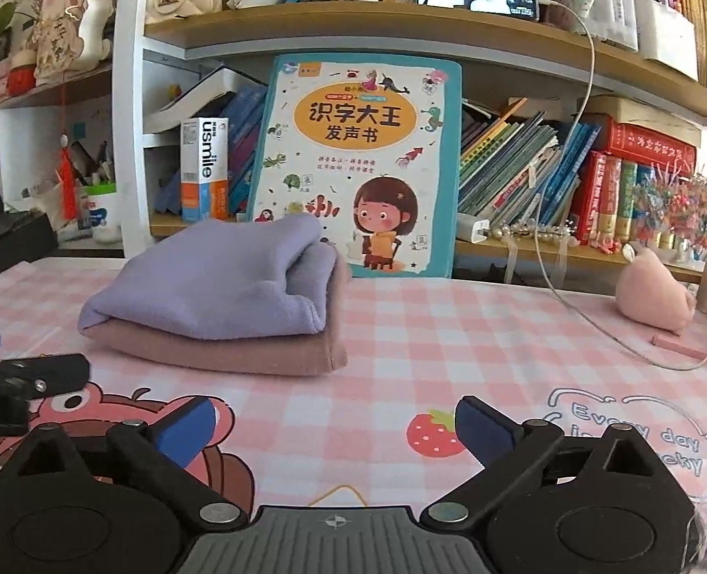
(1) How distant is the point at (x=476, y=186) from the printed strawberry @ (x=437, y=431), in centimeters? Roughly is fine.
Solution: 39 cm
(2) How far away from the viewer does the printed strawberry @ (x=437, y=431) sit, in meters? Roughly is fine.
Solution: 0.21 m
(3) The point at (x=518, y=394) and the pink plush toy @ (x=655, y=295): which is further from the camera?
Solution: The pink plush toy @ (x=655, y=295)
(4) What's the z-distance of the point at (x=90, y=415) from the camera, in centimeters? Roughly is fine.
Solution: 19 cm
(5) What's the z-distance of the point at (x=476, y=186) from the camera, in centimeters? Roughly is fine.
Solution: 51 cm
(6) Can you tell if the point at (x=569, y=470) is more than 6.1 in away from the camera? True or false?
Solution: False
